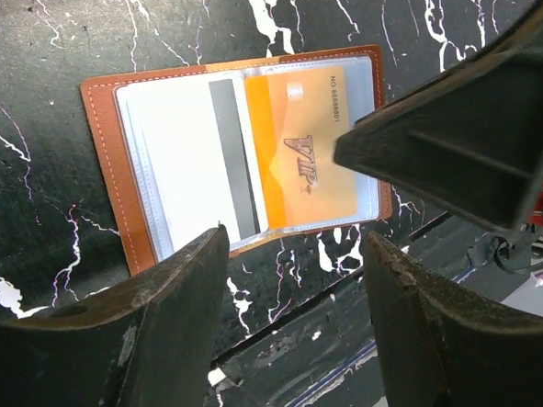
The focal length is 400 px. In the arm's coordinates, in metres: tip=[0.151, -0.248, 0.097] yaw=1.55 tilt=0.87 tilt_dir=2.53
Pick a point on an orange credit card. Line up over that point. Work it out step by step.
Orange credit card: pixel (299, 113)
Going straight down, the gripper lands at: (218, 203)
Gap right in the image ≈ 0.047 m
Gap up in the image ≈ 0.046 m
Image right, in the arm's axes = (cos(yaw), sin(yaw)) = (cos(1.55), sin(1.55)) = (0.021, 1.000)
Image up, in the arm's axes = (-sin(yaw), cos(yaw)) = (-1.000, 0.021)
Move = gap right × image right + gap up × image up = 0.047 × (0.021, 1.000) + 0.046 × (-1.000, 0.021) = (-0.045, 0.048) m
Target = tip + move = (0.151, -0.248) + (-0.045, 0.048) = (0.106, -0.200) m
Length of the move = √((-0.045)² + 0.048²) = 0.066 m
Lined up to begin with (within 0.02 m)? 0.066 ≥ 0.02, so no
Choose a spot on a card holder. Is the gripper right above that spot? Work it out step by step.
Card holder: pixel (175, 124)
Going straight down, the gripper lands at: (218, 203)
Gap right in the image ≈ -0.021 m
Gap up in the image ≈ 0.041 m
Image right, in the arm's axes = (cos(yaw), sin(yaw)) = (cos(1.55), sin(1.55)) = (0.021, 1.000)
Image up, in the arm's axes = (-sin(yaw), cos(yaw)) = (-1.000, 0.021)
Move = gap right × image right + gap up × image up = -0.021 × (0.021, 1.000) + 0.041 × (-1.000, 0.021) = (-0.041, -0.020) m
Target = tip + move = (0.151, -0.248) + (-0.041, -0.020) = (0.110, -0.268) m
Length of the move = √((-0.041)² + (-0.020)²) = 0.046 m
Lined up (within 0.02 m)? 0.046 ≥ 0.02, so no
